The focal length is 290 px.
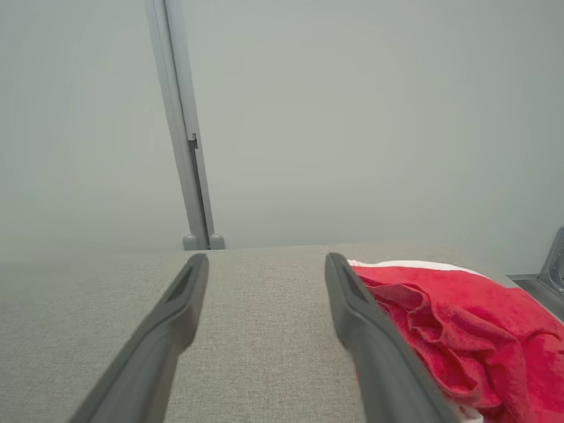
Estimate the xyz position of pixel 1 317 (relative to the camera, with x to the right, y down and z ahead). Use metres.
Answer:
(-0.331, 0.124, 0.300)

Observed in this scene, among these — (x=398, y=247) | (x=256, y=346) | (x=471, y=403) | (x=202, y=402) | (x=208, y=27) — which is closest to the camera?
(x=471, y=403)

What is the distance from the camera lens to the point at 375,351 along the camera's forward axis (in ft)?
0.245

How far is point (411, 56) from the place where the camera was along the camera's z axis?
64.9 centimetres

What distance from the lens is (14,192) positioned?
710 mm

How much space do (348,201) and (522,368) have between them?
23.95 inches

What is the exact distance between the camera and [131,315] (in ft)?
0.989

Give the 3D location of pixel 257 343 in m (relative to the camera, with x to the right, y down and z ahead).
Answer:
(-0.024, 0.126, 0.266)

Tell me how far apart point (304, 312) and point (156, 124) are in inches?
22.77

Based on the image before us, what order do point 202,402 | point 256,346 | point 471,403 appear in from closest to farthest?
point 471,403
point 202,402
point 256,346

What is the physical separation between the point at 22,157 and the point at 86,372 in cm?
70.9

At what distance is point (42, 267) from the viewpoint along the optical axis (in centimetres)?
41.8

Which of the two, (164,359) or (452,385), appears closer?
(164,359)

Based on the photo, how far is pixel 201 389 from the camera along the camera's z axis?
0.222 meters

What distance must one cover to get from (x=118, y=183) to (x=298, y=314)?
63.3 centimetres

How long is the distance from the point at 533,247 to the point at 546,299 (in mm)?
165

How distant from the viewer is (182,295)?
82 mm

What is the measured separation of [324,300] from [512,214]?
0.750 m

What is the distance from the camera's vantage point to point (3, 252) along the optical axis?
2.539 ft

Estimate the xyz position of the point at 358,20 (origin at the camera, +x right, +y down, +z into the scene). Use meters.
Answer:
(0.152, -0.384, 0.619)

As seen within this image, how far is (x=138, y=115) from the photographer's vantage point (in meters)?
0.665

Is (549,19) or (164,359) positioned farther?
(549,19)

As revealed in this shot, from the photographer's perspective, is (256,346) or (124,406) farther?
(256,346)
